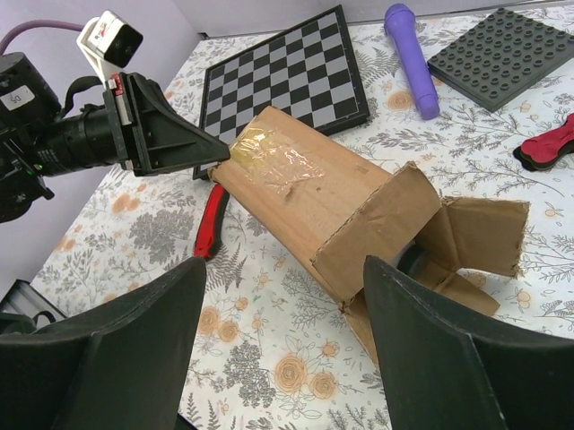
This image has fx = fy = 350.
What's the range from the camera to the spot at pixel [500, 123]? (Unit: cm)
Looks like 43.9 centimeters.
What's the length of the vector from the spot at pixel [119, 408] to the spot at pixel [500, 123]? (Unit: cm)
Roughly 50.1 centimeters in a straight line.
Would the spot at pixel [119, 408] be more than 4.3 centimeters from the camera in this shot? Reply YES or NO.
YES
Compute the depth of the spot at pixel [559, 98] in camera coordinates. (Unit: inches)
Estimated at 16.6 inches.
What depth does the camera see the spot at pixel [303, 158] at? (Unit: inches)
Depth: 12.4 inches.
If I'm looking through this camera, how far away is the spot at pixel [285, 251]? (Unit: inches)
Close to 19.2 inches.
